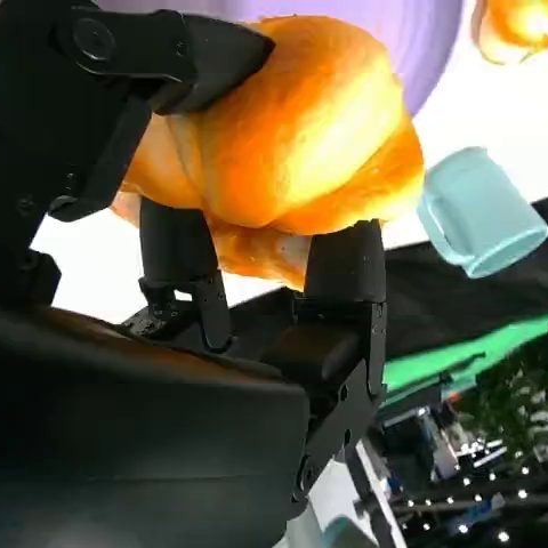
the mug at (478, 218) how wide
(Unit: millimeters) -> 88 mm
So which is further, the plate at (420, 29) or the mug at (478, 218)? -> The mug
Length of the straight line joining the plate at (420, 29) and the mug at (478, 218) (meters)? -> 0.177 m
